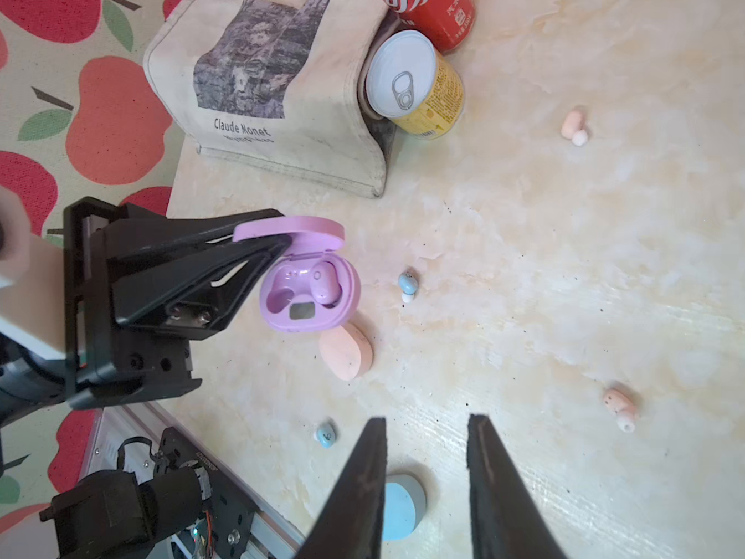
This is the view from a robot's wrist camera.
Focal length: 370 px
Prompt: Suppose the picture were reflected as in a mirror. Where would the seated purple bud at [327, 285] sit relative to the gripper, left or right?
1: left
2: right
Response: 2

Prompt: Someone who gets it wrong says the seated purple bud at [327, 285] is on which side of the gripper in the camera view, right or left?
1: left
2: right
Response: 2

